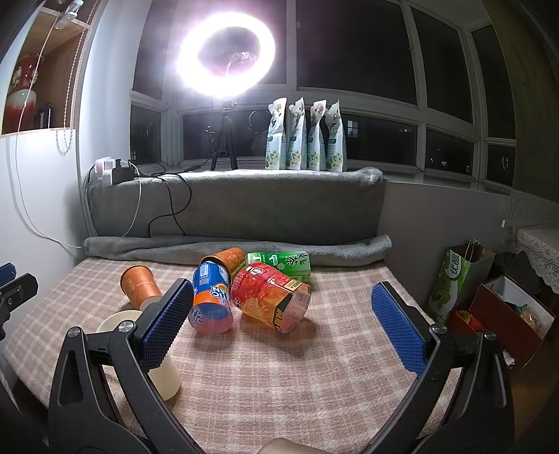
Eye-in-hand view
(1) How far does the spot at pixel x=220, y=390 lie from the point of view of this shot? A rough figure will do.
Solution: 18 centimetres from the camera.
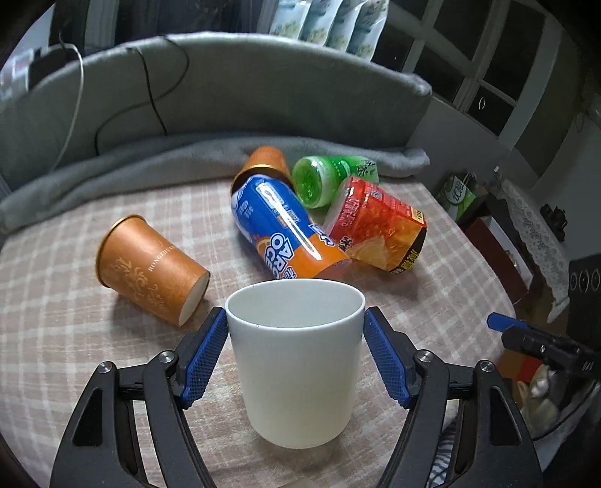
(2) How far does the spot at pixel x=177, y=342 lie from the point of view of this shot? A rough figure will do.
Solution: 17 centimetres from the camera.
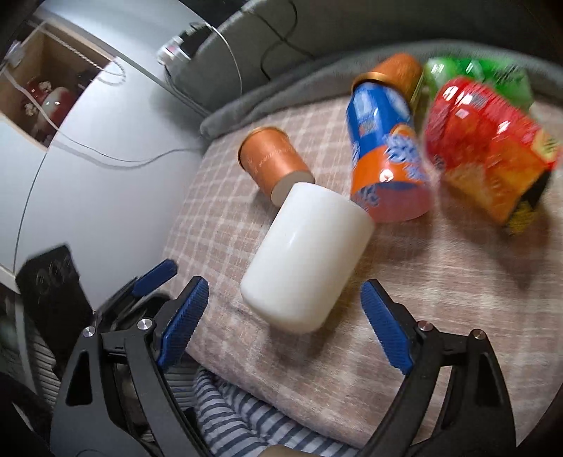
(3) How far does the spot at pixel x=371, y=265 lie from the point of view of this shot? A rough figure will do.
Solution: 16 centimetres from the camera.
